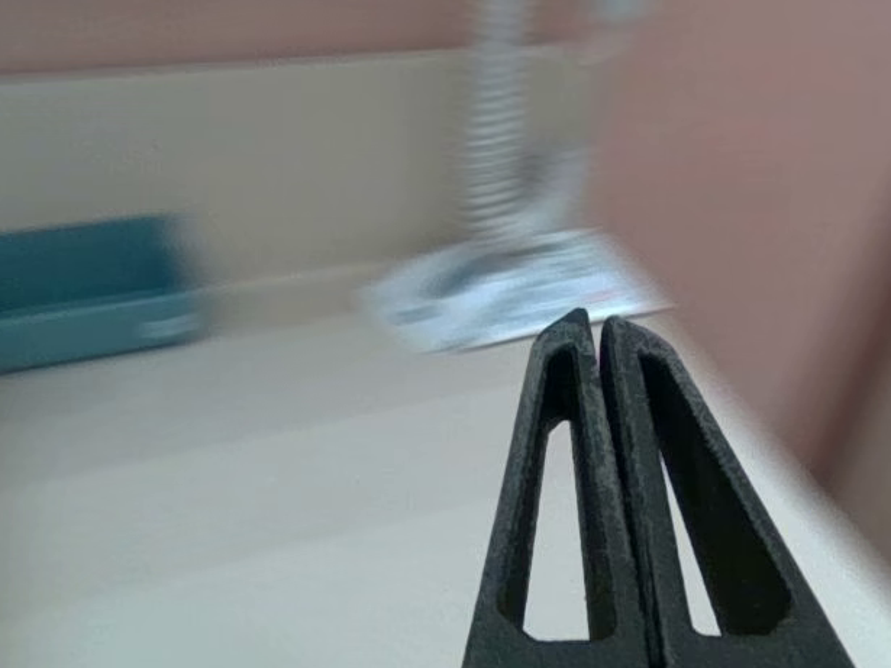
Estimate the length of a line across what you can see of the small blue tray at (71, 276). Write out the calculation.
True size ≈ 7.3 cm
Edge pixels: (64, 226), (85, 361)
Size in pixels = √((85 - 64)² + (361 - 226)²) = 137 px
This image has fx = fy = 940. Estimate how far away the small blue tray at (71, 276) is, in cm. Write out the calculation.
Distance = focal length · true size / size in pixels = 940 · 7.3 / 137 = 50.1 cm
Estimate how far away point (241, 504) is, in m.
0.442
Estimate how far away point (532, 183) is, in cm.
58.0
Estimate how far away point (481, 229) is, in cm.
60.0
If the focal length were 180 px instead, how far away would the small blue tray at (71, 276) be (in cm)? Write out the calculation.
Distance = focal length · true size / size in pixels = 180 · 7.3 / 137 = 9.6 cm
